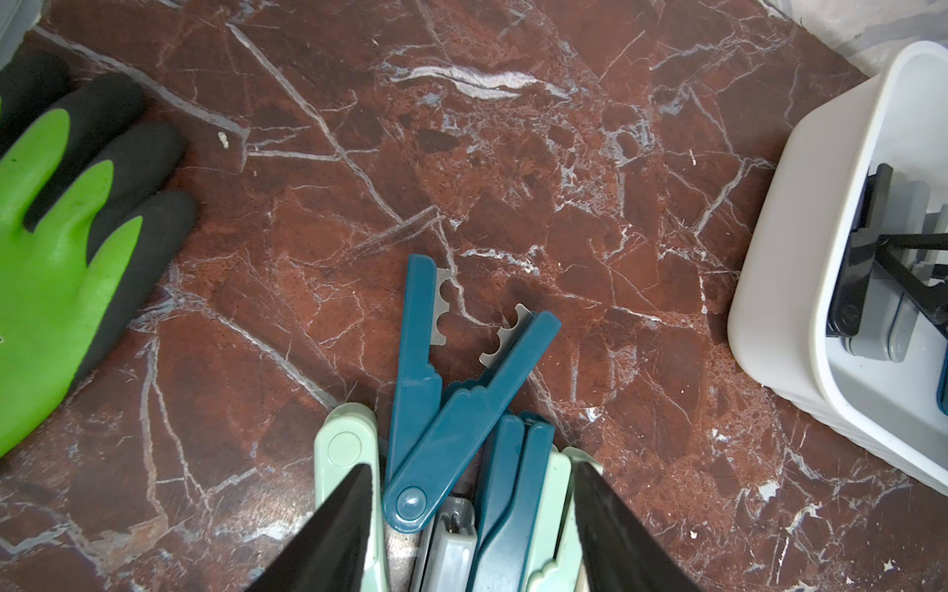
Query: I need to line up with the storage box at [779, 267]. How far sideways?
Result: right 20.8 cm
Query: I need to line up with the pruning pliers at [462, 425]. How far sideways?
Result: left 0.5 cm
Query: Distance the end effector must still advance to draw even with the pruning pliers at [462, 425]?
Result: 7.2 cm
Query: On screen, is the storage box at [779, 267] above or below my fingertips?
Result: above
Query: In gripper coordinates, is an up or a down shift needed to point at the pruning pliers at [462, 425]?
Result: down
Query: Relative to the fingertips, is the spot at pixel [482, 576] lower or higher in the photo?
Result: lower
